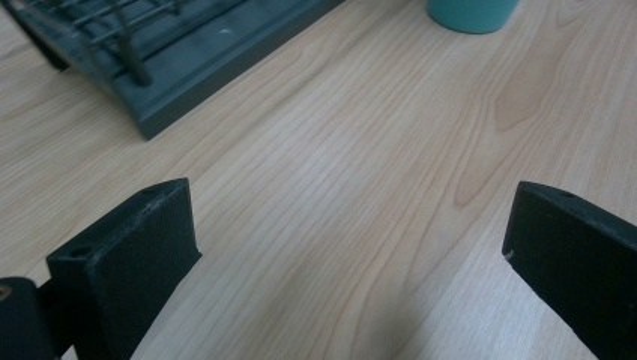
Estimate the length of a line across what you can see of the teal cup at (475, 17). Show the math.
Actual size ~ 5.0 cm
Edges: (431, 17), (508, 17)
Size in the image = 508 - 431 = 77 px
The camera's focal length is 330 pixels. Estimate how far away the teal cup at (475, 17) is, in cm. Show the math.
Distance from the camera = focal length * actual size / size in the image = 330 * 5.0 / 77 = 21.4 cm
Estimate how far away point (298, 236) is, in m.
0.143
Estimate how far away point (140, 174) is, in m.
0.160
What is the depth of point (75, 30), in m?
0.127
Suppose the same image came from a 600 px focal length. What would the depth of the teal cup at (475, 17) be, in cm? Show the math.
Distance from the camera = focal length * actual size / size in the image = 600 * 5.0 / 77 = 39.0 cm
